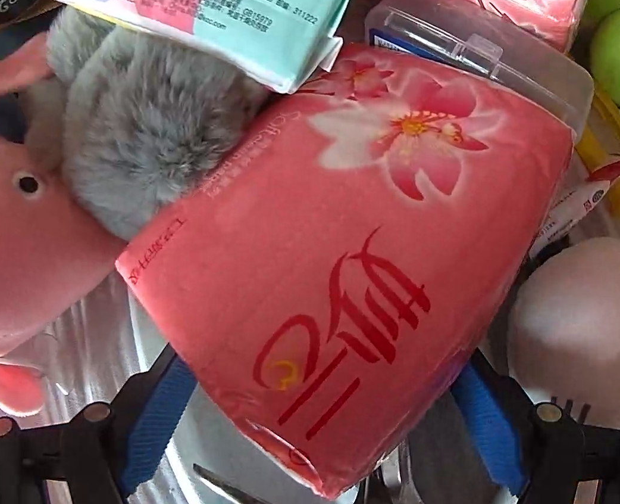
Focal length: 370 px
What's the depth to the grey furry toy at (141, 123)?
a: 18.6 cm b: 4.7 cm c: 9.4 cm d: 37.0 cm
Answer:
c
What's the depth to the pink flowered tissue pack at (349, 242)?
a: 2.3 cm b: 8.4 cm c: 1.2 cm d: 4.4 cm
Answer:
b
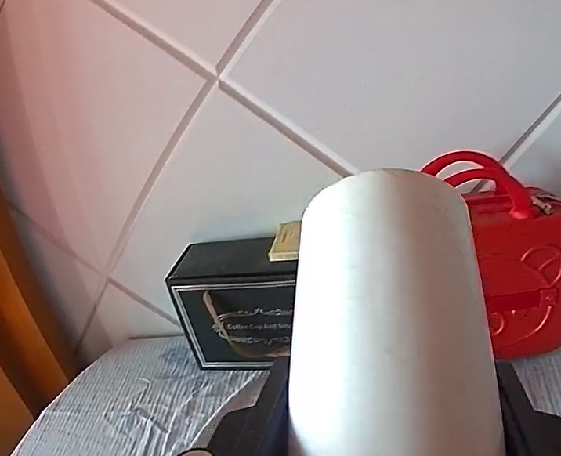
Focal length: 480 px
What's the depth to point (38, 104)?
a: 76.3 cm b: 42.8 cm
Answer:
a
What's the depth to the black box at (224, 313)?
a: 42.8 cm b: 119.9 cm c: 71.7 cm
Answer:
c
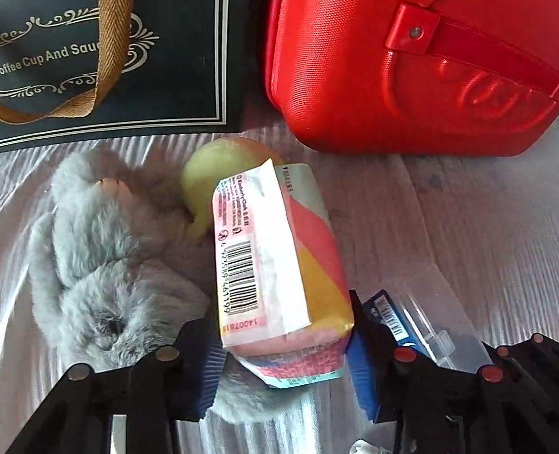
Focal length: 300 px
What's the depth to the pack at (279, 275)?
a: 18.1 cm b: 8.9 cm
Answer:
b
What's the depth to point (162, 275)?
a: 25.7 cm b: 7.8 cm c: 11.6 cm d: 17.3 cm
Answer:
c
